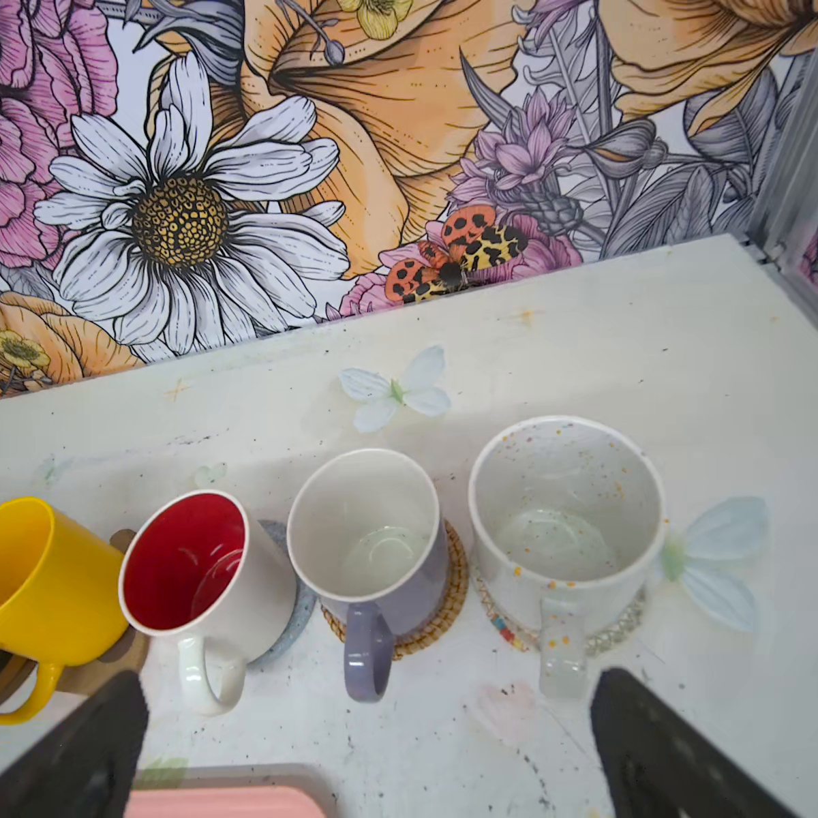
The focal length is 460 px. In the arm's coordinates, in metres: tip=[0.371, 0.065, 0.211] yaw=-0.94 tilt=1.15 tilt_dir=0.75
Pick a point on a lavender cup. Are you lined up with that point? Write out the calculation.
Lavender cup: pixel (371, 538)
Where the gripper would land if lowered straight down: (464, 772)
Gap right in the picture ≈ -0.050 m
Gap up in the picture ≈ 0.128 m
Picture right, in the arm's axes = (cos(yaw), sin(yaw)) = (cos(-0.94), sin(-0.94)) = (0.590, -0.808)
Picture up, in the arm's axes = (-sin(yaw), cos(yaw)) = (0.808, 0.590)
Move = gap right × picture right + gap up × picture up = -0.050 × (0.590, -0.808) + 0.128 × (0.808, 0.590) = (0.074, 0.116) m
Goal = tip + move = (0.371, 0.065) + (0.074, 0.116) = (0.445, 0.181) m
Distance to move = √(0.074² + 0.116²) = 0.138 m
Lined up (within 0.02 m)? 0.138 ≥ 0.02, so no
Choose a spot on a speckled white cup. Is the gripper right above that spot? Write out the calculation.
Speckled white cup: pixel (565, 510)
Where the gripper would land if lowered straight down: (464, 772)
Gap right in the picture ≈ 0.083 m
Gap up in the picture ≈ 0.130 m
Picture right, in the arm's axes = (cos(yaw), sin(yaw)) = (cos(-0.94), sin(-0.94)) = (0.590, -0.808)
Picture up, in the arm's axes = (-sin(yaw), cos(yaw)) = (0.808, 0.590)
Move = gap right × picture right + gap up × picture up = 0.083 × (0.590, -0.808) + 0.130 × (0.808, 0.590) = (0.154, 0.010) m
Goal = tip + move = (0.371, 0.065) + (0.154, 0.010) = (0.525, 0.075) m
Distance to move = √(0.154² + 0.010²) = 0.154 m
Lined up (within 0.02 m)? 0.154 ≥ 0.02, so no
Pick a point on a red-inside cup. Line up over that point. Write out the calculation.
Red-inside cup: pixel (208, 566)
Where the gripper would land if lowered straight down: (464, 772)
Gap right in the picture ≈ -0.175 m
Gap up in the picture ≈ 0.119 m
Picture right, in the arm's axes = (cos(yaw), sin(yaw)) = (cos(-0.94), sin(-0.94)) = (0.590, -0.808)
Picture up, in the arm's axes = (-sin(yaw), cos(yaw)) = (0.808, 0.590)
Move = gap right × picture right + gap up × picture up = -0.175 × (0.590, -0.808) + 0.119 × (0.808, 0.590) = (-0.007, 0.212) m
Goal = tip + move = (0.371, 0.065) + (-0.007, 0.212) = (0.364, 0.277) m
Distance to move = √((-0.007)² + 0.212²) = 0.212 m
Lined up already (within 0.02 m)? 0.212 ≥ 0.02, so no
